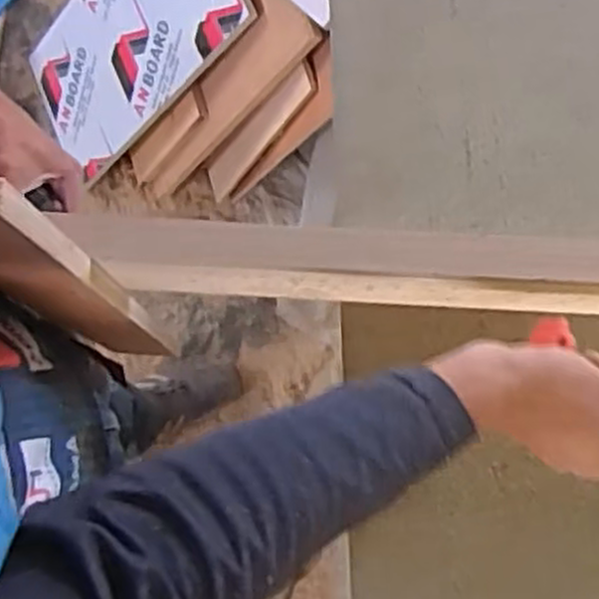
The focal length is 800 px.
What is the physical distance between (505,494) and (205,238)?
0.984 ft

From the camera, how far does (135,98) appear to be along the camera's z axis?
4.319 ft

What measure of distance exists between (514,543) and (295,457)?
0.874 feet

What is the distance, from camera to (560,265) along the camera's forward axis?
54.8 cm

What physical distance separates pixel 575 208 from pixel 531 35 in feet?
0.531

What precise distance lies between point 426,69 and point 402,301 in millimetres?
212

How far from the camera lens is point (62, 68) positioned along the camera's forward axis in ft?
4.740

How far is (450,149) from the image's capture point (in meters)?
0.674

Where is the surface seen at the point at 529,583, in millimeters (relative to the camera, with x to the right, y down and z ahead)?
(169, 202, 628)

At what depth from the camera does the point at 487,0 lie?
0.696m

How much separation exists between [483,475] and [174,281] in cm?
27.6

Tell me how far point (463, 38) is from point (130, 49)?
775 millimetres

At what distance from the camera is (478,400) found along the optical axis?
0.479 meters

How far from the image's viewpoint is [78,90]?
141.8cm

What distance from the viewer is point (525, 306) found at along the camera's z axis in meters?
0.622

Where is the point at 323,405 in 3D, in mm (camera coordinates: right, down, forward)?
(14, 58, 477)

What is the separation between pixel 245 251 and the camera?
0.554m

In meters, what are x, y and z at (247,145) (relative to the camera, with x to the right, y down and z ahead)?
(-0.084, -0.251, 1.271)
